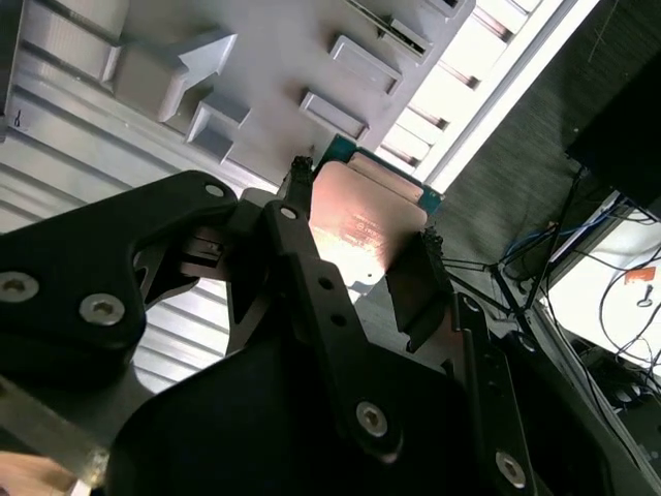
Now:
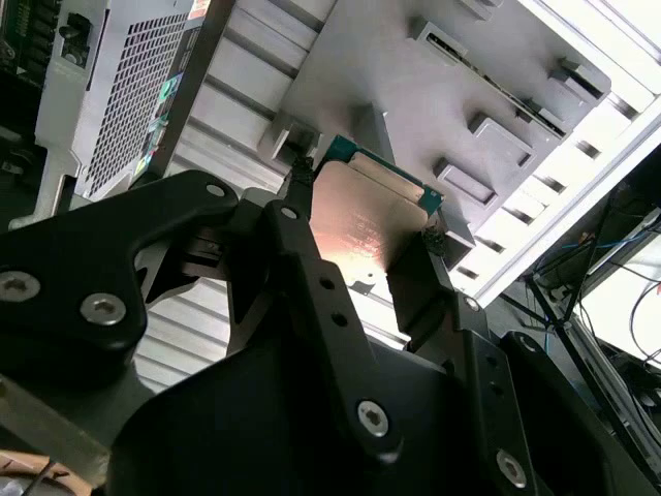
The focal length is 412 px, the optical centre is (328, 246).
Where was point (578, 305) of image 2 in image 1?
[545, 295]
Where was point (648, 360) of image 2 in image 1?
[619, 353]
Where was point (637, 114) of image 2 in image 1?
[514, 34]
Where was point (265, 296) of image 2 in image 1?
on the gripper
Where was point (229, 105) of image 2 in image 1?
[68, 29]
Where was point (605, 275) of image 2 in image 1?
[571, 264]
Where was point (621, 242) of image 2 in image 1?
[581, 227]
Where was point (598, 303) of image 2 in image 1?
[566, 294]
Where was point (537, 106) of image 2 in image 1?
[391, 18]
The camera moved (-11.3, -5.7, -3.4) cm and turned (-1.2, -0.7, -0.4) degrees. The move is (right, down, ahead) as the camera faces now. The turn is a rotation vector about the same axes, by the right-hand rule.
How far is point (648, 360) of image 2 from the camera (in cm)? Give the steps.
Same point in image 1: (619, 353)
Lens distortion: small
Without the rotation = (619, 353) rotated by (1.2, 0.7, 0.4) degrees = (624, 347)
Shift in x = 624 - 648 = -24 px
Pixels from centre = 624 - 328 = 296 px
Depth = (focal length * move right - pixels from centre * move ahead) / shift = (412 * (-11.3) - 296 * (-3.4)) / (-24) = (-4655.6 - (-1006.4)) / (-24) = -3649.2 / (-24) = 152.0 cm
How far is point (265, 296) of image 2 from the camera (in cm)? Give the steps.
Same point in image 1: it moves with the camera, so can't triangulate
Depth by eye: about 9.3 cm
